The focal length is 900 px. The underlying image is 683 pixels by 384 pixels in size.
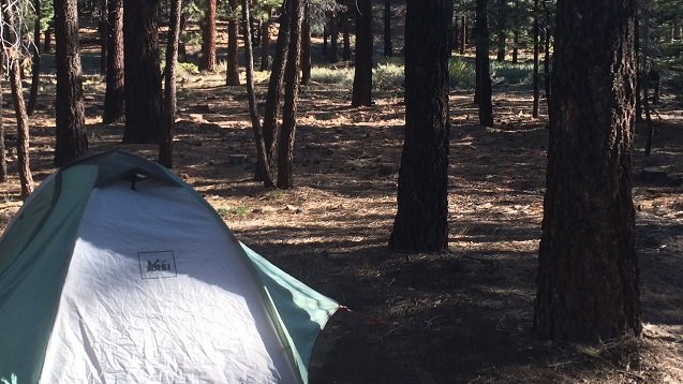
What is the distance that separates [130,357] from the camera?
18.7 feet

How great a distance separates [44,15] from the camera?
1110 inches

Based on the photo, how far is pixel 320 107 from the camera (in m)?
25.0

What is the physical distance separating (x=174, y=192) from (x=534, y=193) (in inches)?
361

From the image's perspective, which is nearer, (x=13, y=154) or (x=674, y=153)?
(x=13, y=154)

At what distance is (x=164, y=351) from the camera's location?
579cm

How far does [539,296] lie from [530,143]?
47.4 feet

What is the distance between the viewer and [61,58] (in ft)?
46.4

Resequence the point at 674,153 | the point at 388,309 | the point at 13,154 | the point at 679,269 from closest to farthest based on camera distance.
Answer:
1. the point at 388,309
2. the point at 679,269
3. the point at 13,154
4. the point at 674,153

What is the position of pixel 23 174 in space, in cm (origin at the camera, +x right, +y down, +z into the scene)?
(-435, -25, 1207)

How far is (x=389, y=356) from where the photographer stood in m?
6.86

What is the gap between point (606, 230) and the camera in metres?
6.50

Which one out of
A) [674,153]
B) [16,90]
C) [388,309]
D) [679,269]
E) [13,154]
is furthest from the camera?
[674,153]

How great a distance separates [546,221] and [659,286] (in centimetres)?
237

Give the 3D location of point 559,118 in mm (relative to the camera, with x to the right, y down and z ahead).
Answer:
(1564, -526, 6622)

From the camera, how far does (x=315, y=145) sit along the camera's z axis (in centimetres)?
1862

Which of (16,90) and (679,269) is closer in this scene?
(679,269)

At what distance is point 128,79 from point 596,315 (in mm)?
12583

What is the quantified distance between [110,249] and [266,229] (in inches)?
204

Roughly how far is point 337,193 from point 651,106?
39.0 feet

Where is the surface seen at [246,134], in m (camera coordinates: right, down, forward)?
(-2.07, -1.24, 19.47)

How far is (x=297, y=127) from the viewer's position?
69.4 ft
